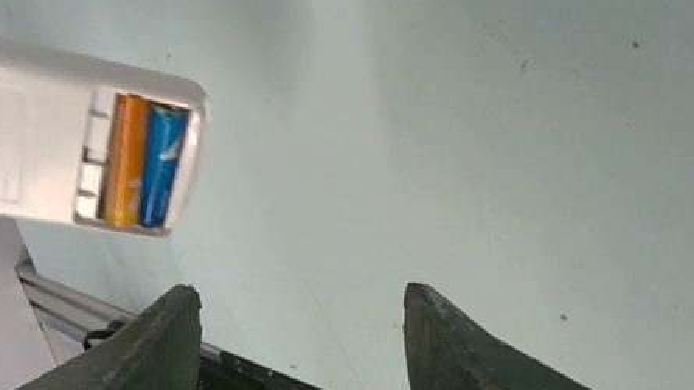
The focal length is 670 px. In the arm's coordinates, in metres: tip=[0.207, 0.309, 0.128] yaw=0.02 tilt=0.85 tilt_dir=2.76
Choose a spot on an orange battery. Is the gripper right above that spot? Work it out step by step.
Orange battery: at (132, 106)
Spot straight below the gripper: (553, 142)
Gap right in the picture ≈ -0.076 m
Gap up in the picture ≈ 0.020 m
Picture right, in the arm's axes = (cos(yaw), sin(yaw)) = (cos(0.02), sin(0.02)) = (1.000, 0.020)
Picture up, in the arm's axes = (-sin(yaw), cos(yaw)) = (-0.020, 1.000)
Move = gap right × picture right + gap up × picture up = -0.076 × (1.000, 0.020) + 0.020 × (-0.020, 1.000) = (-0.076, 0.018) m
New position = tip + move = (0.207, 0.309) + (-0.076, 0.018) = (0.131, 0.327) m
Length of the move = √((-0.076)² + 0.018²) = 0.078 m
Lined up (within 0.02 m)? 0.078 ≥ 0.02, so no
